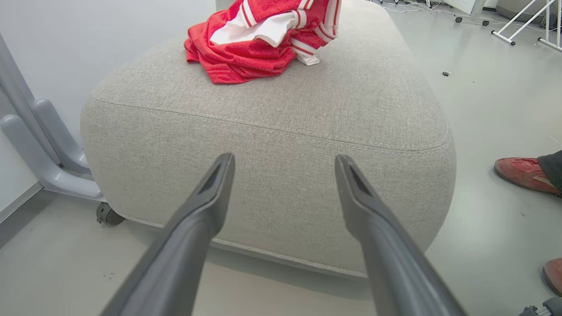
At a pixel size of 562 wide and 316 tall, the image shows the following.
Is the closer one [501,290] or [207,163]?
[207,163]

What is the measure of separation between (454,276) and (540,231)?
281 millimetres

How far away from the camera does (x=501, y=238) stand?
54.4 centimetres

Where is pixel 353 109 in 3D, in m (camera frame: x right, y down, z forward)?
(0.087, -0.057, 0.299)

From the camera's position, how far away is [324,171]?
28.6 cm

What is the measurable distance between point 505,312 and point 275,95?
54.3cm

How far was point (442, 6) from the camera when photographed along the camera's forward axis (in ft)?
8.460

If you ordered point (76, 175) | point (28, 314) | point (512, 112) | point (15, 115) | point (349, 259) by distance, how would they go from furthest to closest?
point (512, 112) → point (76, 175) → point (15, 115) → point (28, 314) → point (349, 259)

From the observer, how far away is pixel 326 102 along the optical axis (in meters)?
0.306

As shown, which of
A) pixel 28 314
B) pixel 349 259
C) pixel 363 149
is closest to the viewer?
pixel 363 149

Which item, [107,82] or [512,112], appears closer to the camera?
[107,82]

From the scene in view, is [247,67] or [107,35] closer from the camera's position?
[247,67]

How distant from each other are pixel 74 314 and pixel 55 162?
1.069ft

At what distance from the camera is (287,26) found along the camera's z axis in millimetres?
315

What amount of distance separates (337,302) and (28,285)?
55.7 centimetres

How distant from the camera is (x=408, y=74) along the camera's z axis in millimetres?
362

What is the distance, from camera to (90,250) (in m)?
0.490

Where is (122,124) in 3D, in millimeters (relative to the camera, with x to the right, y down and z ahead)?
(-208, -44, 322)

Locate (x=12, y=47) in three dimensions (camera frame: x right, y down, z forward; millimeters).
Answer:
(-500, -206, 423)

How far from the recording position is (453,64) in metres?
1.385

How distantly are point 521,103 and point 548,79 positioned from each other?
1.681 ft

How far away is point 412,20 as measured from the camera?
2244 mm

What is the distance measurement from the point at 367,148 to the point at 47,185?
648 millimetres
